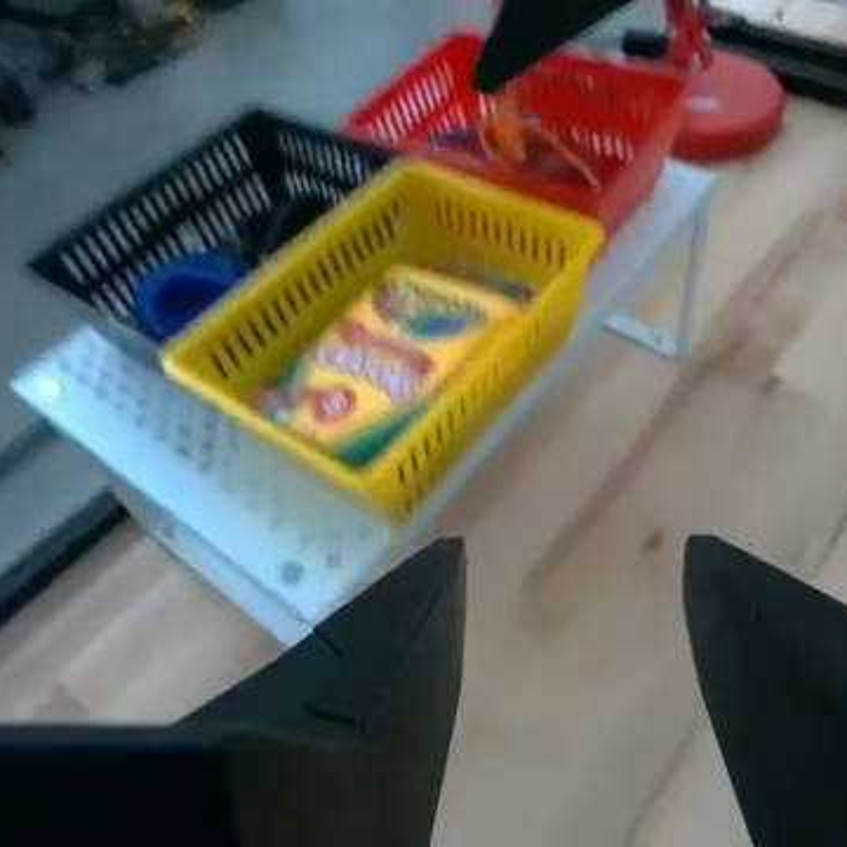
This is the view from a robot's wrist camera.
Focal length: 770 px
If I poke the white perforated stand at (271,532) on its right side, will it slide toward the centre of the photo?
No.
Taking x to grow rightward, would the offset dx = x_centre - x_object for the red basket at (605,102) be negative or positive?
Negative.
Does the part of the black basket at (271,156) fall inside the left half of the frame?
Yes.
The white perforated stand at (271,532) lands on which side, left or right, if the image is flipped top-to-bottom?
Left.
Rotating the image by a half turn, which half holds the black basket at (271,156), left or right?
Right.
